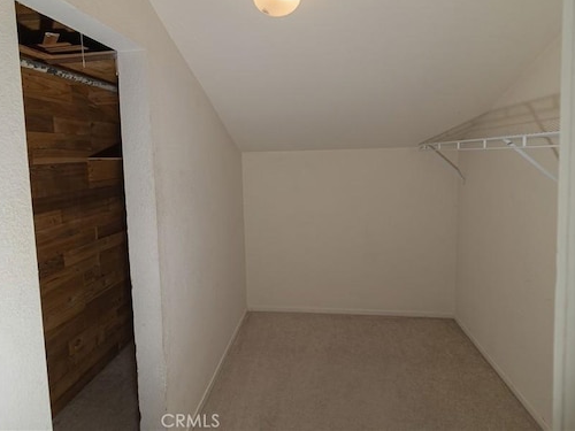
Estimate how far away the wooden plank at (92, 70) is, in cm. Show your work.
Edge pixels: (59, 63), (117, 81)
Real span ~ 32.9 cm
Apparent span = sqrt((117 - 59)**2 + (81 - 63)**2) = 61 px
Focal length ~ 340 px
Distance = focal length * real span / apparent span = 340 * 32.9 / 61 = 183.4 cm
